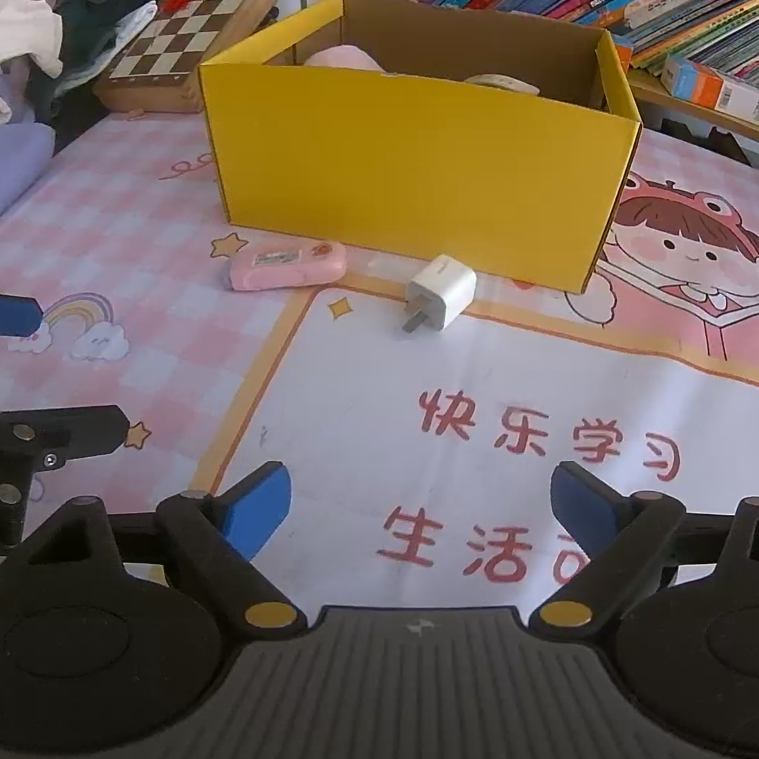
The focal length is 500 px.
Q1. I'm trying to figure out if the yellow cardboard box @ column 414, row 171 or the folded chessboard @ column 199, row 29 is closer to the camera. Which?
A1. the yellow cardboard box

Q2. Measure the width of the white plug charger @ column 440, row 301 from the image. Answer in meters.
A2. 0.031 meters

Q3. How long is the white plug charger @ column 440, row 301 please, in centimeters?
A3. 4.8 centimeters

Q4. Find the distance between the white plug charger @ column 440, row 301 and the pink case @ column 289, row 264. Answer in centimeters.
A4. 8.9 centimeters

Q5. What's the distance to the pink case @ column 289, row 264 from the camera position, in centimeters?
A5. 27.3 centimeters

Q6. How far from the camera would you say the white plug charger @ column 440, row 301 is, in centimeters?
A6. 25.4 centimeters

